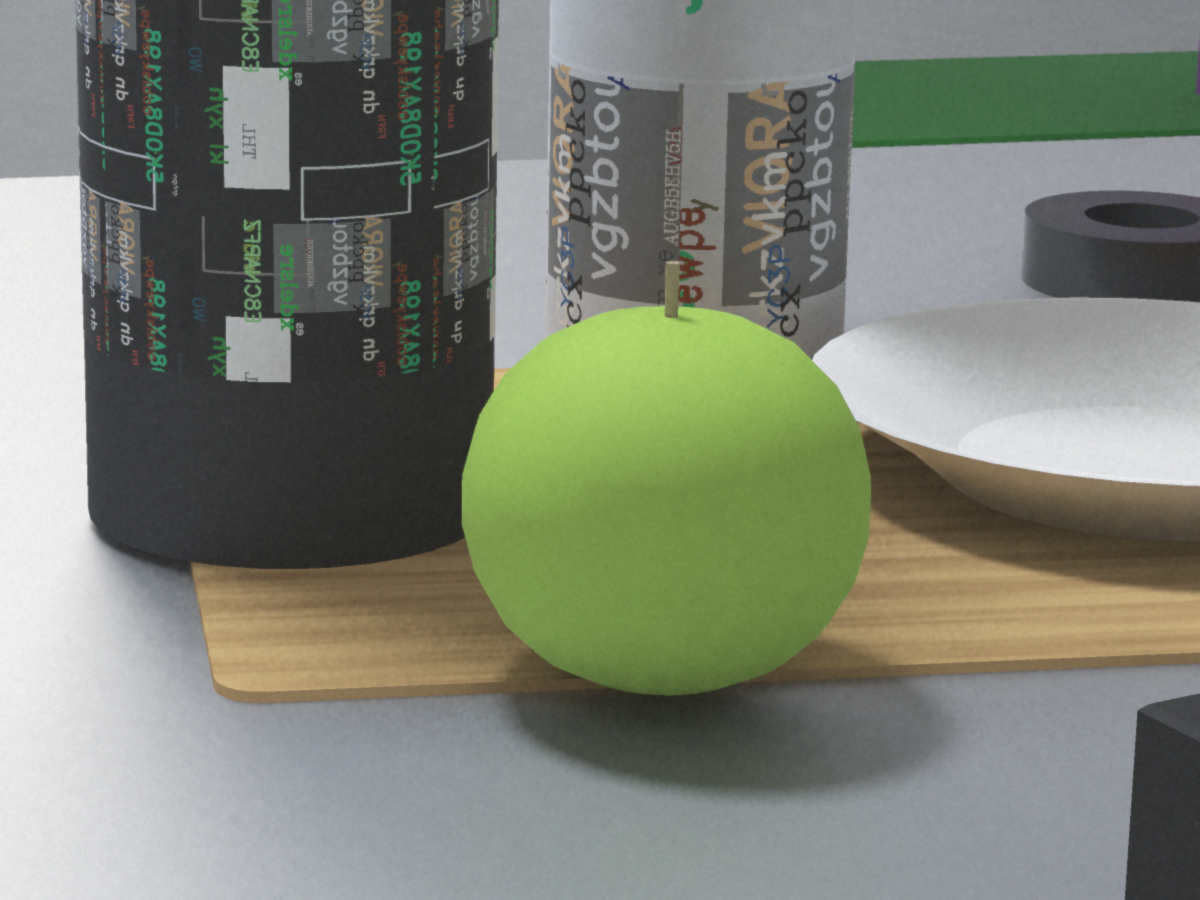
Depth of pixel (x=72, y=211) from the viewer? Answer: 104.3 centimeters.
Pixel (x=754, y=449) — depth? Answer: 62.2 centimeters.
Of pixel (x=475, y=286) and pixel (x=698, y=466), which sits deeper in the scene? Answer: Pixel (x=475, y=286).
